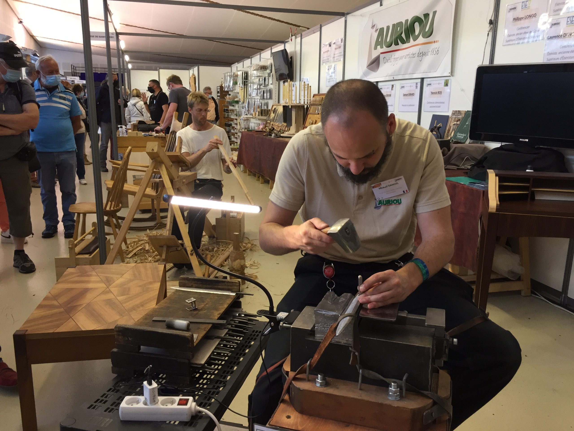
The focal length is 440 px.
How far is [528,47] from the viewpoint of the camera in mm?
3088

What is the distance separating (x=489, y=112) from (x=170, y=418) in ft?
10.0

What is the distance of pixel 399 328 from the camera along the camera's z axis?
97cm

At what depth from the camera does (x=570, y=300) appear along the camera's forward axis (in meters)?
2.88

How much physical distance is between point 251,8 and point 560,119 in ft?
12.9

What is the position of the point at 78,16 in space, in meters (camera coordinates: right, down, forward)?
(-4.84, -4.61, 10.17)

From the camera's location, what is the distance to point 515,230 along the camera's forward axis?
93.1 inches

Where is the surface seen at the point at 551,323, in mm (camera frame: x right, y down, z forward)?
(1626, 666, 2697)

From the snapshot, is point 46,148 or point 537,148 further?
point 46,148

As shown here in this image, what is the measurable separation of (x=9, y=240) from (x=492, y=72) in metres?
4.42

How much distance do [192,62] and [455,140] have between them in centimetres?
1614

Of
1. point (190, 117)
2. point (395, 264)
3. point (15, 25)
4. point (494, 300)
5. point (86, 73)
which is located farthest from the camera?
point (15, 25)

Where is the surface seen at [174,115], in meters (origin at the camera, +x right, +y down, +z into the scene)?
(-1.32, -1.17, 5.16)

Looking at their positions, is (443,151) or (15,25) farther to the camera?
(15,25)

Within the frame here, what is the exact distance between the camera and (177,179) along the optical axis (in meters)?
3.03

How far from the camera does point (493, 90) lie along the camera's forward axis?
3.08 meters

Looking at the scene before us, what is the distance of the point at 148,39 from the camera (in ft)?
38.4

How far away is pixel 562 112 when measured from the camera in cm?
271

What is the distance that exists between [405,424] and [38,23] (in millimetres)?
13891

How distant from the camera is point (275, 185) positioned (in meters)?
1.64

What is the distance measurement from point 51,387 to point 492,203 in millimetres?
2402

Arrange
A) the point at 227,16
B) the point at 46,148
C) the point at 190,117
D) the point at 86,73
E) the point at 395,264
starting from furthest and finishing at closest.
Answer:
the point at 227,16 → the point at 190,117 → the point at 46,148 → the point at 86,73 → the point at 395,264

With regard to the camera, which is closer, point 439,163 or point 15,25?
point 439,163
